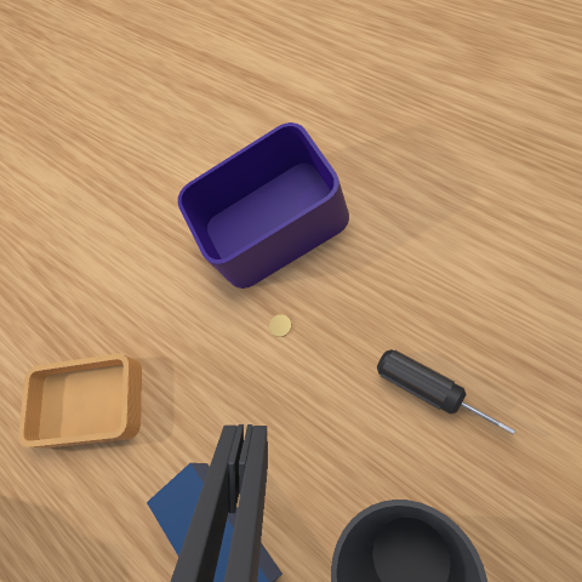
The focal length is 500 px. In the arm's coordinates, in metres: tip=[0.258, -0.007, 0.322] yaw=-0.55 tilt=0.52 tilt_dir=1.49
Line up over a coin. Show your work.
Coin: pixel (280, 325)
Going straight down, the gripper lands at: (367, 462)
Offset right in the picture ≈ -0.062 m
Offset up in the picture ≈ 0.101 m
Picture right, in the arm's axes = (cos(yaw), sin(yaw)) = (cos(-0.55), sin(-0.55)) = (0.853, -0.523)
Picture up, in the arm's axes = (-sin(yaw), cos(yaw)) = (0.523, 0.853)
Move = offset right * picture right + offset up * picture up = -0.062 * (0.853, -0.523) + 0.101 * (0.523, 0.853) = (0.000, 0.119) m
Goal = tip + move = (0.258, -0.007) + (0.000, 0.119) = (0.258, 0.112) m
Length of the move = sqrt(0.000^2 + 0.119^2) = 0.119 m
Lined up already (within 0.02 m)? 0.119 >= 0.02, so no
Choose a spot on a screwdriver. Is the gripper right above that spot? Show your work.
Screwdriver: pixel (428, 384)
Going straight down, the gripper lands at: (367, 462)
Offset right in the picture ≈ 0.045 m
Offset up in the picture ≈ 0.049 m
Picture right, in the arm's axes = (cos(yaw), sin(yaw)) = (cos(-0.55), sin(-0.55)) = (0.853, -0.523)
Picture up, in the arm's axes = (-sin(yaw), cos(yaw)) = (0.523, 0.853)
Move = offset right * picture right + offset up * picture up = 0.045 * (0.853, -0.523) + 0.049 * (0.523, 0.853) = (0.064, 0.018) m
Goal = tip + move = (0.258, -0.007) + (0.064, 0.018) = (0.322, 0.011) m
Length of the move = sqrt(0.064^2 + 0.018^2) = 0.066 m
Lined up (within 0.02 m)? 0.066 >= 0.02, so no
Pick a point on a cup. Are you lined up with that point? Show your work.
Cup: pixel (405, 547)
Going straight down, the gripper lands at: (367, 462)
Offset right in the picture ≈ 0.022 m
Offset up in the picture ≈ -0.051 m
Picture right, in the arm's axes = (cos(yaw), sin(yaw)) = (cos(-0.55), sin(-0.55)) = (0.853, -0.523)
Picture up, in the arm's axes = (-sin(yaw), cos(yaw)) = (0.523, 0.853)
Move = offset right * picture right + offset up * picture up = 0.022 * (0.853, -0.523) + (-0.051) * (0.523, 0.853) = (-0.008, -0.055) m
Goal = tip + move = (0.258, -0.007) + (-0.008, -0.055) = (0.250, -0.062) m
Length of the move = sqrt((-0.008)^2 + (-0.055)^2) = 0.056 m
Lined up (within 0.02 m)? 0.056 >= 0.02, so no
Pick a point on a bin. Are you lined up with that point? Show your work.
Bin: pixel (263, 204)
Going straight down, the gripper lands at: (367, 462)
Offset right in the picture ≈ -0.078 m
Offset up in the picture ≈ 0.211 m
Picture right, in the arm's axes = (cos(yaw), sin(yaw)) = (cos(-0.55), sin(-0.55)) = (0.853, -0.523)
Picture up, in the arm's axes = (-sin(yaw), cos(yaw)) = (0.523, 0.853)
Move = offset right * picture right + offset up * picture up = -0.078 * (0.853, -0.523) + 0.211 * (0.523, 0.853) = (0.044, 0.221) m
Goal = tip + move = (0.258, -0.007) + (0.044, 0.221) = (0.302, 0.214) m
Length of the move = sqrt(0.044^2 + 0.221^2) = 0.225 m
Lined up (within 0.02 m)? 0.225 >= 0.02, so no
